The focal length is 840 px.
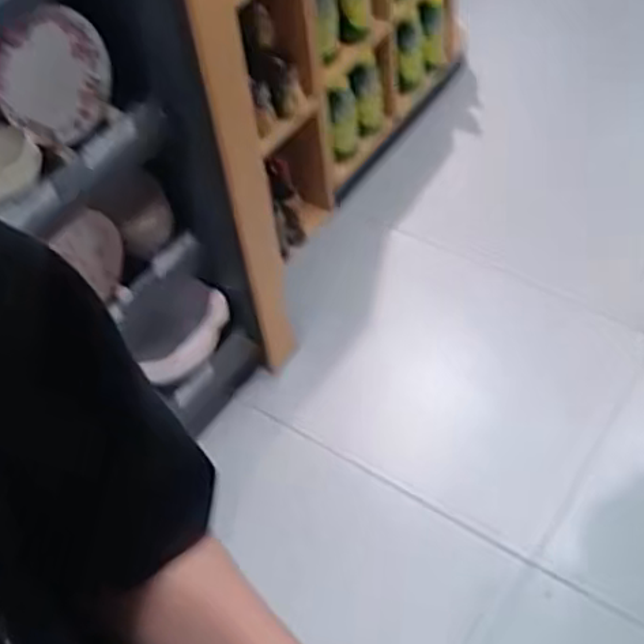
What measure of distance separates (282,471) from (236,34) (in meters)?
0.915

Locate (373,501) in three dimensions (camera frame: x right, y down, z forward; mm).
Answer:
(108, 376, 1770)

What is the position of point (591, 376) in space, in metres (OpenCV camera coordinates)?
(0.669, 0.135, 2.077)

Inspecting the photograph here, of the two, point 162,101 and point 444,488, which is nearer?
point 162,101

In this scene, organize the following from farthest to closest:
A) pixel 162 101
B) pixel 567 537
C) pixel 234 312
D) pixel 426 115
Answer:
pixel 426 115 → pixel 567 537 → pixel 234 312 → pixel 162 101

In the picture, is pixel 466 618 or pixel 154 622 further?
pixel 466 618

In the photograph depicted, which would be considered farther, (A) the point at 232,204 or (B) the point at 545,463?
(B) the point at 545,463

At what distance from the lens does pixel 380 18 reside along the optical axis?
2.104 meters

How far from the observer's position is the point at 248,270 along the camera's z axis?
1696mm

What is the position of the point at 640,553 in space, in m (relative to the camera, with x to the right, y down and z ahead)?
(0.738, 0.536, 1.946)

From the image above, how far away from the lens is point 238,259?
5.592ft

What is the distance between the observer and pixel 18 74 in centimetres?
128.5

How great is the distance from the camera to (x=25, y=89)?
1.307 meters

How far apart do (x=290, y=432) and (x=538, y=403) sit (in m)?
0.698

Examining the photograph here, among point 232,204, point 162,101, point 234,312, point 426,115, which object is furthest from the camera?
point 426,115

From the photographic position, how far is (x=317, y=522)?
1.803m

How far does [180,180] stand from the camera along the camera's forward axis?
1.559 metres

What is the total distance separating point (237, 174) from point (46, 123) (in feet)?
1.154

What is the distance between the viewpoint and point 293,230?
2.168m

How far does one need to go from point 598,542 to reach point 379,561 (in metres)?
0.594

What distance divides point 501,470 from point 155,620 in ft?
6.152

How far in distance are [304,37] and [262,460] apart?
0.945 m

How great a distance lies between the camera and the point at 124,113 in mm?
1369
